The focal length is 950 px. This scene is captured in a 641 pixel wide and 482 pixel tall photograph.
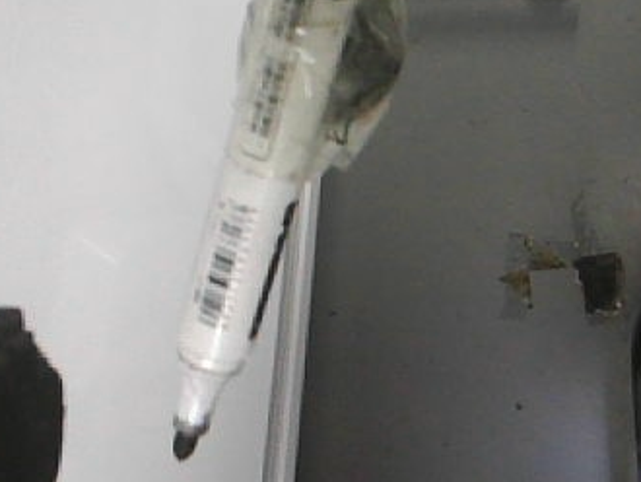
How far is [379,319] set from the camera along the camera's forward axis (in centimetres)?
107.1

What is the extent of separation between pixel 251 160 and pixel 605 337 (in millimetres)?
920

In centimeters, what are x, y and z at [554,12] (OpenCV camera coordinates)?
(27.6, -26.8, 110.5)

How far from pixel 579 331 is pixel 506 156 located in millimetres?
211

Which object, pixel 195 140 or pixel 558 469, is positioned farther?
pixel 558 469

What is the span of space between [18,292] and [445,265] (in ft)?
2.48

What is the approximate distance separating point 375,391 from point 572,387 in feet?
0.68

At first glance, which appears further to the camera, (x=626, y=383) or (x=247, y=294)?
(x=626, y=383)

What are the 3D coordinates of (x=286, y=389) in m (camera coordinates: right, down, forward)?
(-0.015, 0.066, 0.436)

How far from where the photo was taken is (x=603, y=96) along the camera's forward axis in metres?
1.07

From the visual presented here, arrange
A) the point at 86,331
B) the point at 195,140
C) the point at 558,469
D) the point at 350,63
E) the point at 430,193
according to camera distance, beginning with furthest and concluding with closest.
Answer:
1. the point at 430,193
2. the point at 558,469
3. the point at 195,140
4. the point at 86,331
5. the point at 350,63

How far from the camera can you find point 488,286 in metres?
1.05

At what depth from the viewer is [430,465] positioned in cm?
102.5

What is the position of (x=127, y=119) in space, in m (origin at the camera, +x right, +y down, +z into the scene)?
(-0.079, -0.050, 0.392)

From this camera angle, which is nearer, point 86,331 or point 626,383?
point 86,331

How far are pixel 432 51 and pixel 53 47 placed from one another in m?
0.81

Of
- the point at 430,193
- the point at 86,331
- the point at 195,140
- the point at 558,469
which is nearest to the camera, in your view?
the point at 86,331

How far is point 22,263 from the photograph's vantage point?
1.169 ft

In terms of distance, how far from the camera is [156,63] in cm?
40.3

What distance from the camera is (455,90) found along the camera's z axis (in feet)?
3.66

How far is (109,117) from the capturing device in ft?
1.27

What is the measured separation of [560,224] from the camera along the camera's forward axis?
1051mm
